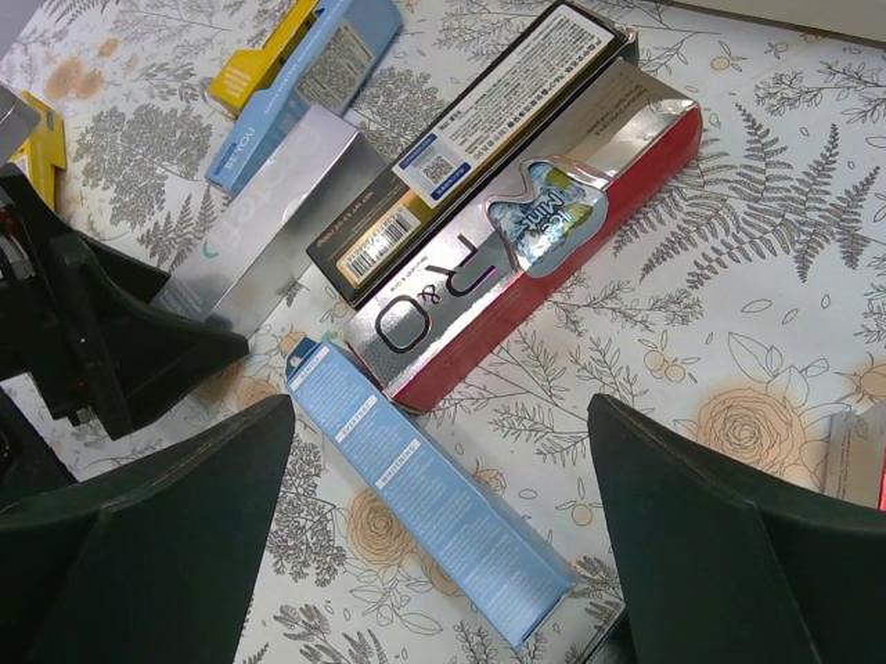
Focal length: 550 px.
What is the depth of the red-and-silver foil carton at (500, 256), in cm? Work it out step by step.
True size ≈ 18.3 cm
Opposite edges: (375, 377), (674, 90)
Size in pixels = √((674 - 375)² + (377 - 90)²) = 414 px
Distance = focal length × true size / size in pixels = 550 × 18.3 / 414 = 24.3 cm
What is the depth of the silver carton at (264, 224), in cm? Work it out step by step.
True size ≈ 5.5 cm
Opposite edges: (234, 199), (309, 261)
Size in pixels = √((309 - 234)² + (261 - 199)²) = 97 px
Distance = focal length × true size / size in pixels = 550 × 5.5 / 97 = 31.2 cm
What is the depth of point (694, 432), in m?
0.234
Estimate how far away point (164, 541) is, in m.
0.083
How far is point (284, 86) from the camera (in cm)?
32.2
